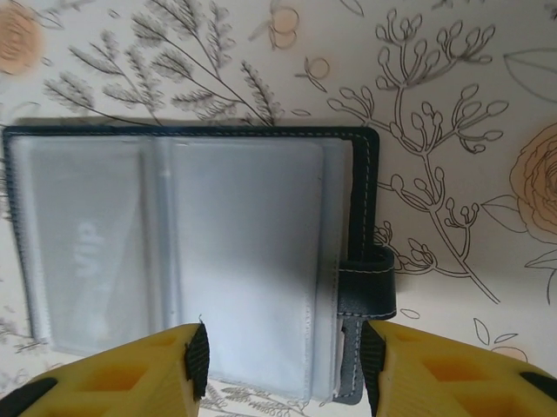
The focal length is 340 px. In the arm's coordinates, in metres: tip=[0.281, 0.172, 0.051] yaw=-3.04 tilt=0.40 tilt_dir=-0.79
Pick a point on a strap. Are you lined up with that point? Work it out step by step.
Strap: at (367, 281)
Going straight down, the gripper lands at: (308, 291)
Gap right in the image ~ 0.022 m
Gap up in the image ~ 0.009 m
Image right, in the arm's axes = (cos(yaw), sin(yaw)) = (cos(-3.04), sin(-3.04)) = (-0.995, -0.101)
Image up, in the arm's axes = (-sin(yaw), cos(yaw)) = (0.101, -0.995)
Move = gap right * image right + gap up * image up = 0.022 * (-0.995, -0.101) + 0.009 * (0.101, -0.995) = (-0.021, -0.011) m
New position = tip + move = (0.281, 0.172) + (-0.021, -0.011) = (0.260, 0.161) m
Distance to move = sqrt((-0.021)**2 + (-0.011)**2) = 0.024 m
Lined up (within 0.02 m)? 0.024 >= 0.02, so no
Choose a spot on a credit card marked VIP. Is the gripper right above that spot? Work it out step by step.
Credit card marked VIP: at (83, 252)
Going straight down, the gripper lands at: (308, 291)
Gap right in the image ~ -0.093 m
Gap up in the image ~ 0.013 m
Image right, in the arm's axes = (cos(yaw), sin(yaw)) = (cos(-3.04), sin(-3.04)) = (-0.995, -0.101)
Image up, in the arm's axes = (-sin(yaw), cos(yaw)) = (0.101, -0.995)
Move = gap right * image right + gap up * image up = -0.093 * (-0.995, -0.101) + 0.013 * (0.101, -0.995) = (0.094, -0.004) m
New position = tip + move = (0.281, 0.172) + (0.094, -0.004) = (0.375, 0.168) m
Distance to move = sqrt(0.094**2 + (-0.004)**2) = 0.094 m
Lined up (within 0.02 m)? 0.094 >= 0.02, so no
